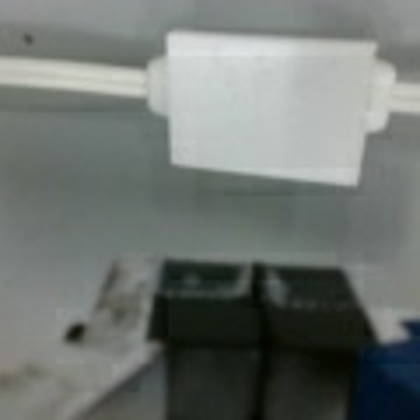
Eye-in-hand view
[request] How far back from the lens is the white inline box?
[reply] About 11.5 cm.
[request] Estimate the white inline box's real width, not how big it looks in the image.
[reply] About 3.0 cm.
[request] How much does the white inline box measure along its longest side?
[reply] About 5.8 cm.
